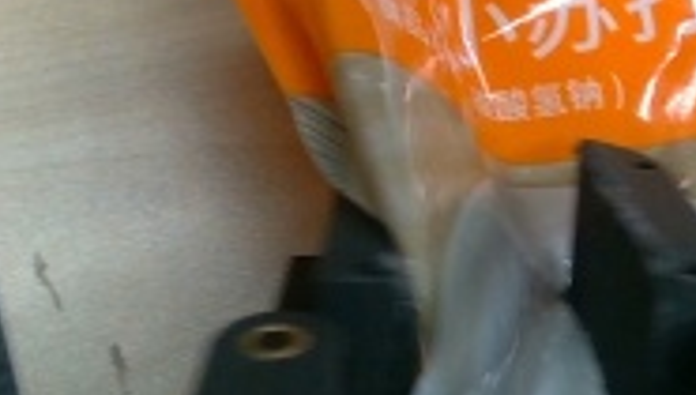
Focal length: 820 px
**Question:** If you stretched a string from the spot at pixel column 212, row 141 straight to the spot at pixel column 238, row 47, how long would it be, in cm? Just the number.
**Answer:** 1.7

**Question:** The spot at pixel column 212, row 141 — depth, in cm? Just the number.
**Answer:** 12.8

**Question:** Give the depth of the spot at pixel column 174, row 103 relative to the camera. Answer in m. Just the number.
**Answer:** 0.129

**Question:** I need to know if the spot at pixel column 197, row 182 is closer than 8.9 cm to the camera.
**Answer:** no

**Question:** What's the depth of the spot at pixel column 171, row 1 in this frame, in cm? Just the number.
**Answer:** 13.6

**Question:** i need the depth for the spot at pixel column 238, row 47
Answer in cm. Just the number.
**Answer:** 13.4

